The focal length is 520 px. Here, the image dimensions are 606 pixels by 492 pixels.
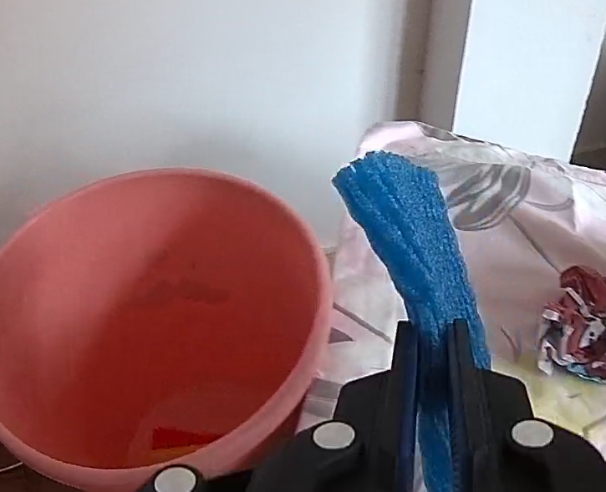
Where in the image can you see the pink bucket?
(145, 318)

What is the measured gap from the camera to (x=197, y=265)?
40.2cm

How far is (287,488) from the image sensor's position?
2.84 inches

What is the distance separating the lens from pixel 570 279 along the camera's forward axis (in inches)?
11.00

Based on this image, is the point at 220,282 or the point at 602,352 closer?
the point at 602,352

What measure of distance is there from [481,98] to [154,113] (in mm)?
464

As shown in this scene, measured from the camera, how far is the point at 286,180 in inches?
32.33

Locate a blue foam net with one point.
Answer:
(415, 260)

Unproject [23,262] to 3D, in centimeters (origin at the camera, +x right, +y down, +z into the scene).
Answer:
(-19.3, 1.4, 31.5)

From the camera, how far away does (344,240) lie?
34.1 centimetres

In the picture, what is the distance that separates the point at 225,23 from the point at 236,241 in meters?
0.387

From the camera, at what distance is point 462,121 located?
0.704 metres

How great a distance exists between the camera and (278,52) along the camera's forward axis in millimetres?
674

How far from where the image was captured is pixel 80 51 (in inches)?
23.10

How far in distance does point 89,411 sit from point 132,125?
428 mm

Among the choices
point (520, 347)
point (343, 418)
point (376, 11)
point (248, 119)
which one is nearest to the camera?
point (343, 418)

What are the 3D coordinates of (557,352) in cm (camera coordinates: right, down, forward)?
(13.5, 6.1, 25.0)

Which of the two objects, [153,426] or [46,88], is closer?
[153,426]

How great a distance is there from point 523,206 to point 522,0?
404 millimetres
